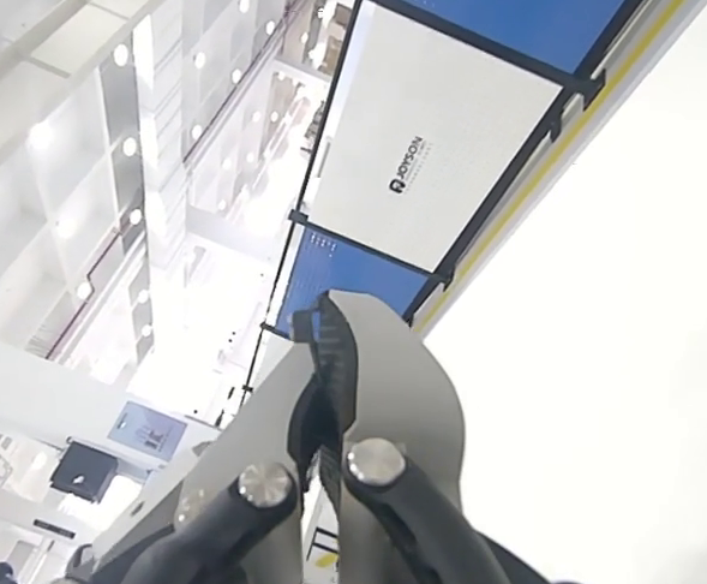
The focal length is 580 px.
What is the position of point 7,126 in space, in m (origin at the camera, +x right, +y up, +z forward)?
(-2.700, 1.284, 4.281)

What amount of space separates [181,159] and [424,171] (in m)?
4.554

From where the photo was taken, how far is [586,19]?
7.240 feet

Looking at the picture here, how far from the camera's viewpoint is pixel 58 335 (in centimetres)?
605.5

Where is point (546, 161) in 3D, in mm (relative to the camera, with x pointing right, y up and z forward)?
(891, 575, 2577)

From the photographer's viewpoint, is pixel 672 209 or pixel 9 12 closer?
pixel 672 209

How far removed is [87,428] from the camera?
417.7 centimetres

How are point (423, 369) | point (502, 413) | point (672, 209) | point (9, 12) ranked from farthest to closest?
point (9, 12) → point (502, 413) → point (672, 209) → point (423, 369)

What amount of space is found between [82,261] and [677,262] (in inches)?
260.04

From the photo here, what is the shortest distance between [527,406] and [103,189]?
649.3 centimetres

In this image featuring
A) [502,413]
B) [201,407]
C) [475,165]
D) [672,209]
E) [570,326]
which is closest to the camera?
[672,209]

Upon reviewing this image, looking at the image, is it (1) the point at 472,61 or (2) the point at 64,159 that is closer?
(1) the point at 472,61

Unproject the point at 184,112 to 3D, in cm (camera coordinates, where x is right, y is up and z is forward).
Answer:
(-194.6, 207.3, 652.5)

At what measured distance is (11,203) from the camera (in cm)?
494.2

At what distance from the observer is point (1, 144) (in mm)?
4212

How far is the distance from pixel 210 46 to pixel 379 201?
4.767m

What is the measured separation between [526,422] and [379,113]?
8.161 ft

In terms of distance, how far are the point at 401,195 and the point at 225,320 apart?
156.56 inches

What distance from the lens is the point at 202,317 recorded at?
6.526m

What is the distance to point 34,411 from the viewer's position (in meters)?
4.123

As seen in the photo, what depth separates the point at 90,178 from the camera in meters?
5.902

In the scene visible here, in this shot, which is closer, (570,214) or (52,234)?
(570,214)

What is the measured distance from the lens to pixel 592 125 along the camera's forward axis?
7.430ft
